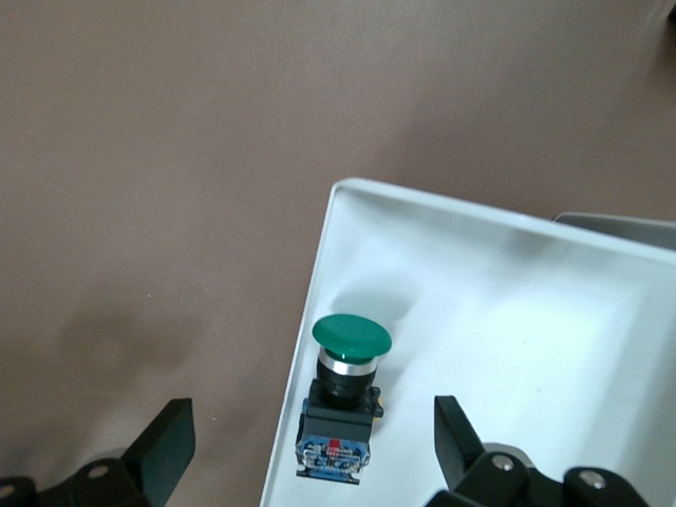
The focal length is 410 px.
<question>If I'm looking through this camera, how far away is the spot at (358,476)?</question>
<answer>0.196m</answer>
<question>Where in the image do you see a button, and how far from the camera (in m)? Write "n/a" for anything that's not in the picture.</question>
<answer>(343,396), 0.183m</answer>
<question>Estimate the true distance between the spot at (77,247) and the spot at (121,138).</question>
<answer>0.087m</answer>
